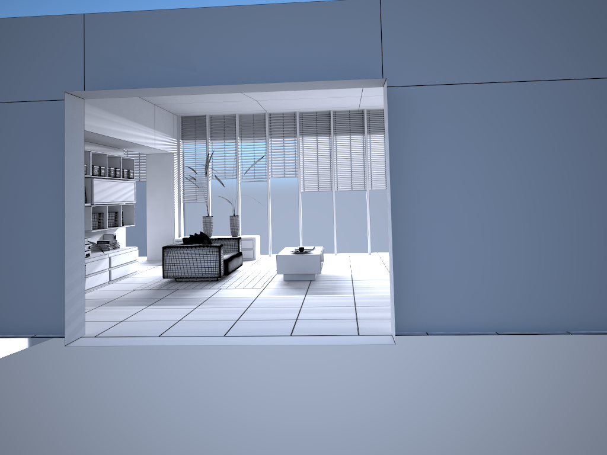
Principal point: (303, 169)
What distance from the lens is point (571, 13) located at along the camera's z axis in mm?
4700

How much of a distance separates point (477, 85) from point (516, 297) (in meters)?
1.91

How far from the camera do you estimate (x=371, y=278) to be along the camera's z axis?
25.3 ft

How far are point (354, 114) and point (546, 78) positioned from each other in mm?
6538

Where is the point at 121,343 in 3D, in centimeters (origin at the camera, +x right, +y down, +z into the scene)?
(-159, 152, 457)

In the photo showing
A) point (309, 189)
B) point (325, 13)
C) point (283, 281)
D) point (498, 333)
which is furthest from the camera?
point (309, 189)

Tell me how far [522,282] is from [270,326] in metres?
2.34

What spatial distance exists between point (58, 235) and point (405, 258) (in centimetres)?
325

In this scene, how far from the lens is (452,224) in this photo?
4.68 m

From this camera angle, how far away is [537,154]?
15.3ft

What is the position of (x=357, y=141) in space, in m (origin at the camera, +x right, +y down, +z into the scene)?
(1.15, -0.59, 11.10)

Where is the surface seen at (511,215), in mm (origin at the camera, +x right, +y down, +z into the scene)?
(1853, 409, 4647)

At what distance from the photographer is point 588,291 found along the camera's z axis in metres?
4.57

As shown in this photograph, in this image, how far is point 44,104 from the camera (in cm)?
503

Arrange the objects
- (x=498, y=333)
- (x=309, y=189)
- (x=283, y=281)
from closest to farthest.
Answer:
1. (x=498, y=333)
2. (x=283, y=281)
3. (x=309, y=189)

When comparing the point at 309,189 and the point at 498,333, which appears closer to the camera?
the point at 498,333

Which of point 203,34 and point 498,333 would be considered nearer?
point 498,333

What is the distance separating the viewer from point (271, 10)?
4905 millimetres

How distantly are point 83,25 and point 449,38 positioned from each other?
3.47 metres

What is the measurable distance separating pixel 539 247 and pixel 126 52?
4203 millimetres

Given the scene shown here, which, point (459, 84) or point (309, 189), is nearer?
point (459, 84)

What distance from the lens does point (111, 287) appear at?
7577 mm

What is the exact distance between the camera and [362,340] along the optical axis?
176 inches
